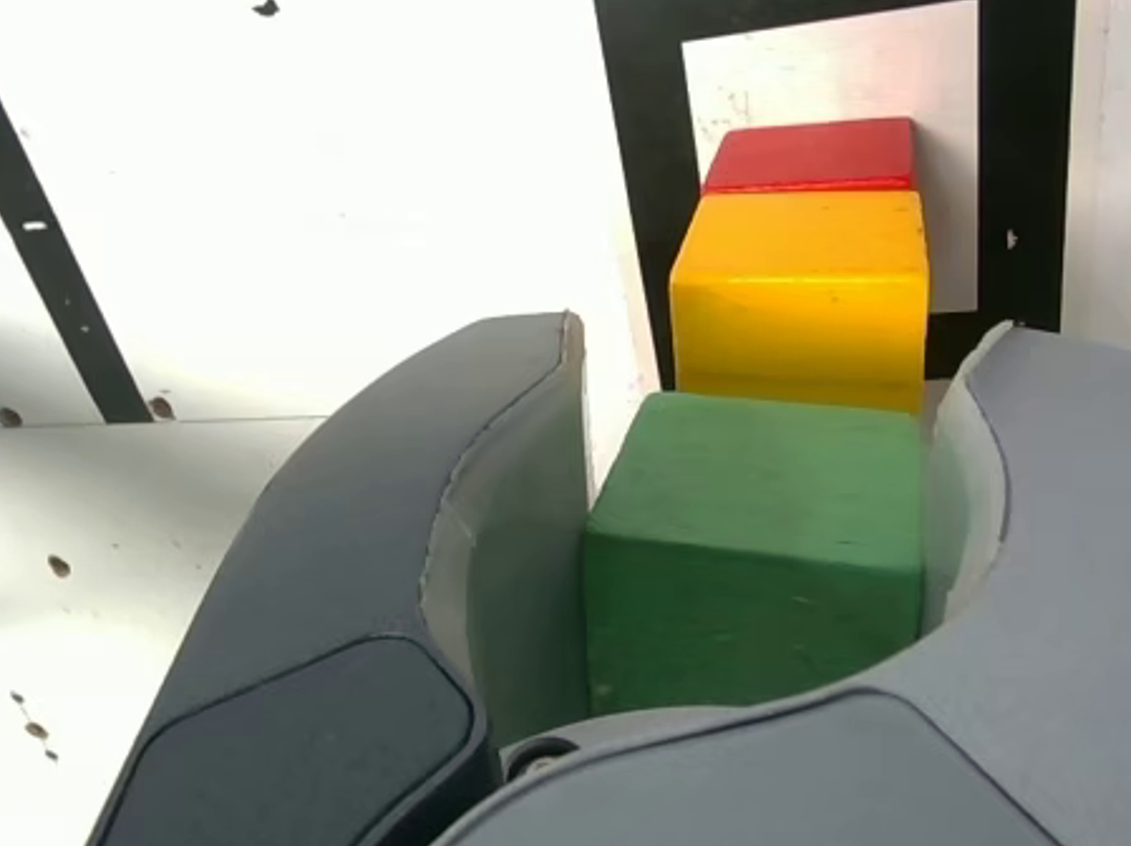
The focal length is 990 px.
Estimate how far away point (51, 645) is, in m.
0.401
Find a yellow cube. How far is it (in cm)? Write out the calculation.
Position in the image: (802, 285)
Opposite edges: (671, 302), (928, 302)
Apparent span = 928 - 671 = 257 px
Real span ≈ 4.0 cm
Distance from the camera = focal length * real span / apparent span = 990 * 4.0 / 257 = 15.4 cm
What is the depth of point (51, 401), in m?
0.325
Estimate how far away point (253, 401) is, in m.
0.303
